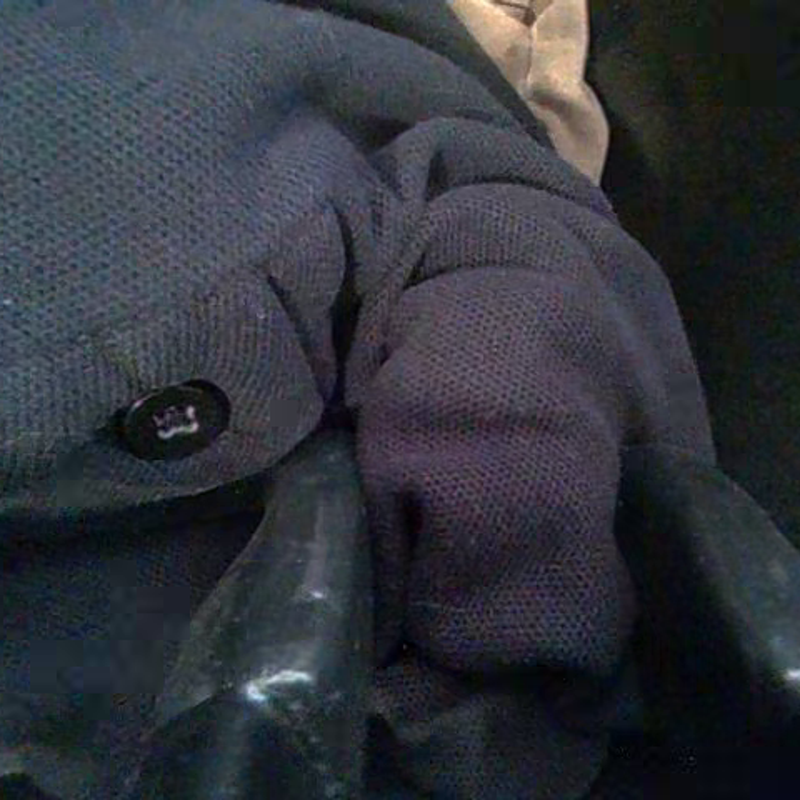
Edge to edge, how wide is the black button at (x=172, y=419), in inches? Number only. 0.5
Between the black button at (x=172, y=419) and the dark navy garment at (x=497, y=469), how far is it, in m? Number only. 0.035
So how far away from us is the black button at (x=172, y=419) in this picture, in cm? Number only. 7.2
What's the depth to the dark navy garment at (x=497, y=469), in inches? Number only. 2.9
